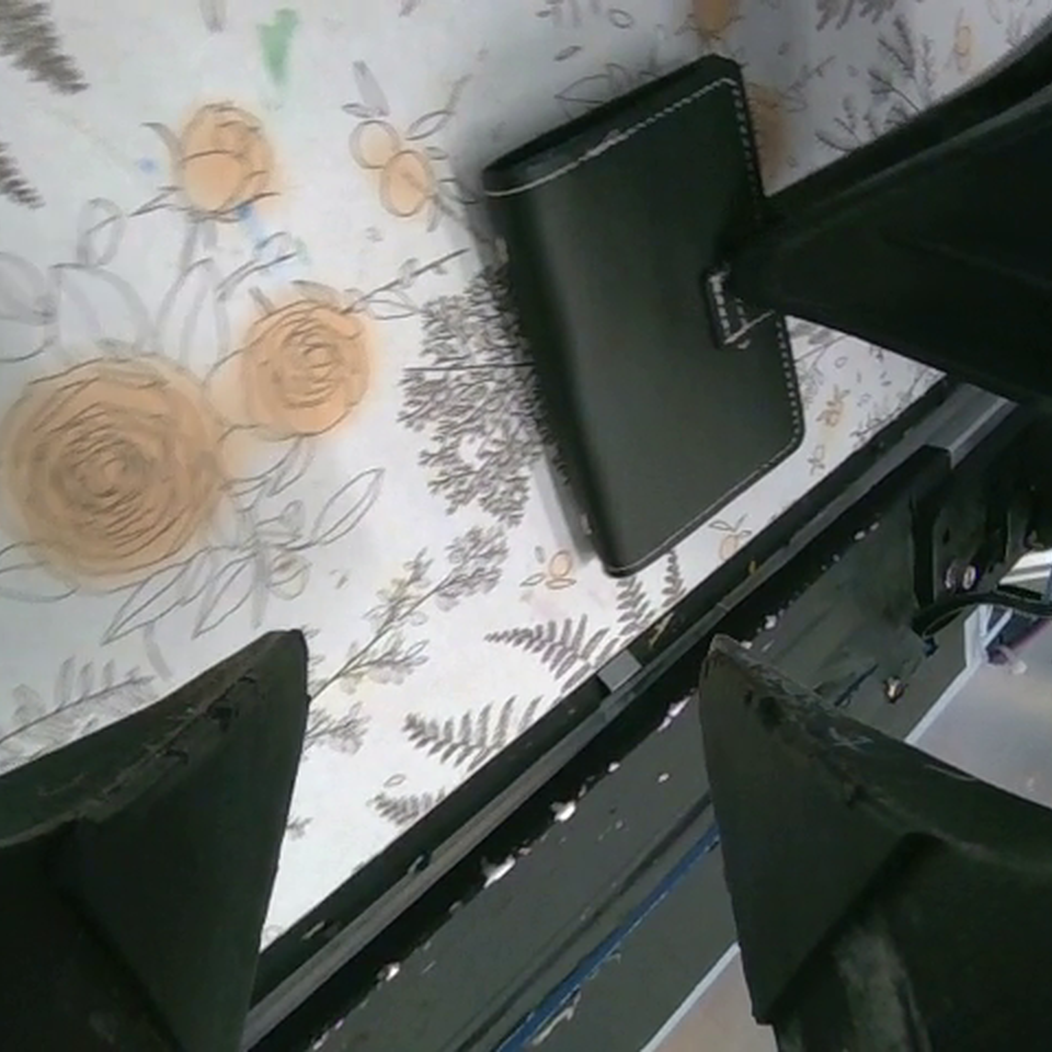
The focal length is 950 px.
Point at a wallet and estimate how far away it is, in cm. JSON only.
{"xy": [625, 198], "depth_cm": 20.3}
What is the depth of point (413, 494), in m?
0.208
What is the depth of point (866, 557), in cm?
35.1
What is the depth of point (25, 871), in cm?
6.4
